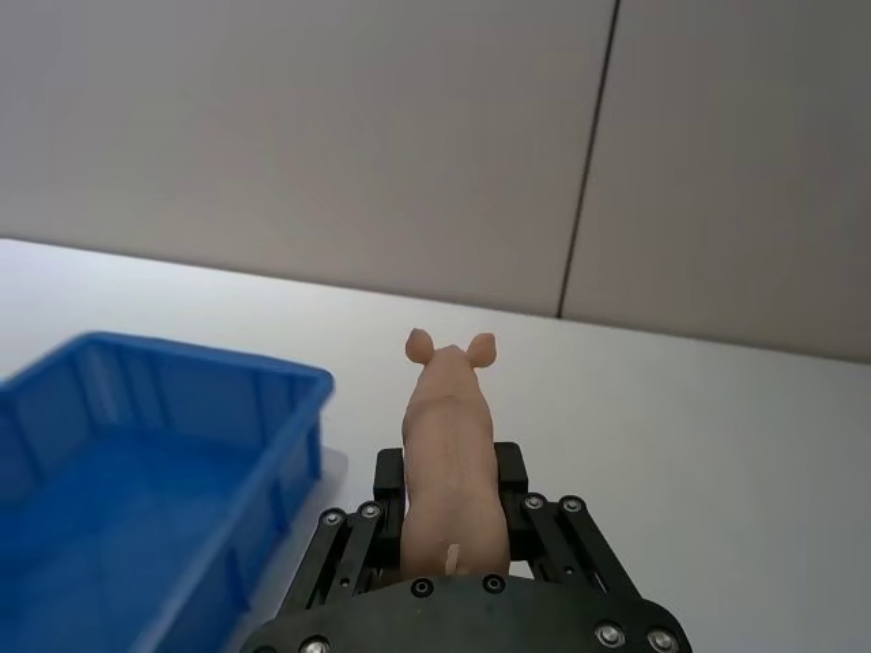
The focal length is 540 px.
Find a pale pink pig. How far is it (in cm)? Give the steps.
Pixel: (449, 410)
Opposite edges: (404, 453), (493, 453)
Apparent size = 493 − 404 = 89 px
Actual size ≈ 2.6 cm
Depth = focal length × actual size / apparent size = 540 × 2.6 / 89 = 15.8 cm
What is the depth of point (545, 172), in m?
0.49
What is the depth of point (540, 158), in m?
0.49
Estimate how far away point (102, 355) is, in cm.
35.1
